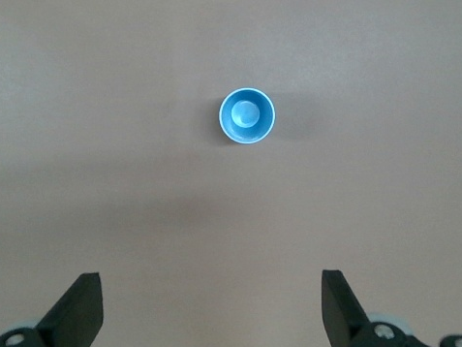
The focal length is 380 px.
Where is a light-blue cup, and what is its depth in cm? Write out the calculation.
Pixel: (246, 110)
Opposite edges: (222, 128), (271, 103)
Apparent span = sqrt((271 - 222)^2 + (128 - 103)^2) = 55 px
Actual span: about 8.6 cm
Distance = focal length * actual span / apparent span = 380 * 8.6 / 55 = 59.4 cm
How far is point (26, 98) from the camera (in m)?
0.639
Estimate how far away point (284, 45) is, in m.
0.621
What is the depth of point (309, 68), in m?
0.624
